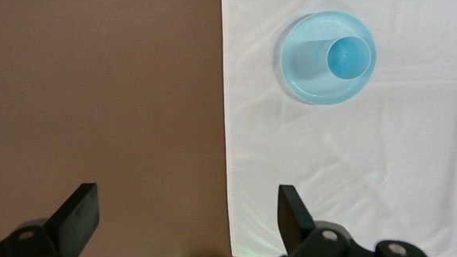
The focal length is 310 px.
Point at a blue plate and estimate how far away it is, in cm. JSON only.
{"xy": [326, 89], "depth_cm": 61.8}
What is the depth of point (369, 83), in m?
0.62
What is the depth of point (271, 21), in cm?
60.0
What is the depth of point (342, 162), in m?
0.65
